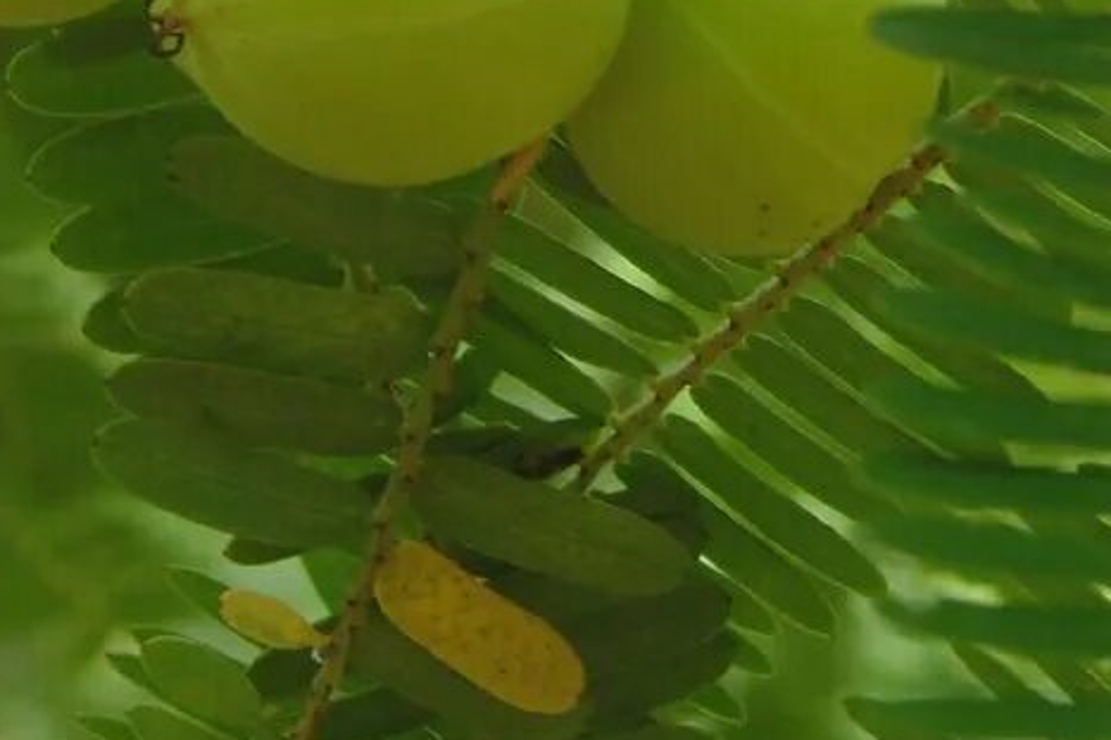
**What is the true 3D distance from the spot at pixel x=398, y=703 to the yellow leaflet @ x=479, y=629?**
11 mm

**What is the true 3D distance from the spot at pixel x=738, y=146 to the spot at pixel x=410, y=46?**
25 mm

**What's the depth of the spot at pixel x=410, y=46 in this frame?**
212 mm

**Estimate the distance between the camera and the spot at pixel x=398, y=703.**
248 mm

